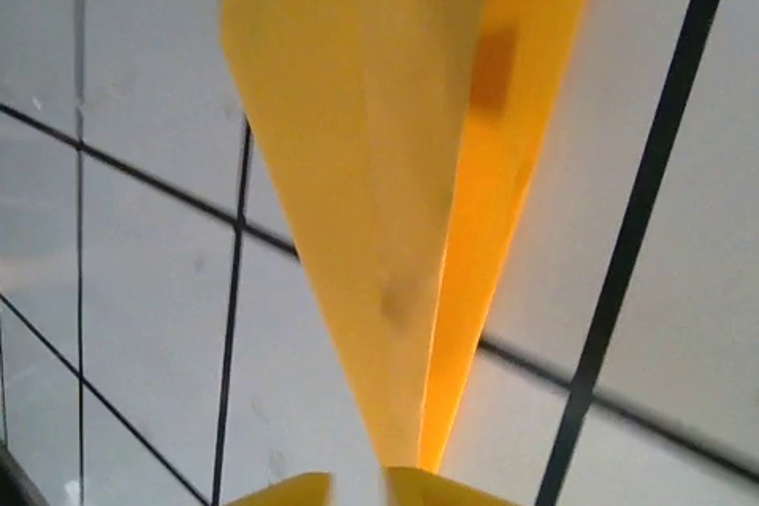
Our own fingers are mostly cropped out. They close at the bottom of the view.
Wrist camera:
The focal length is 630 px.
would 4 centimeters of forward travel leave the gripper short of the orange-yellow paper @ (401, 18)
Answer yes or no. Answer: Yes.
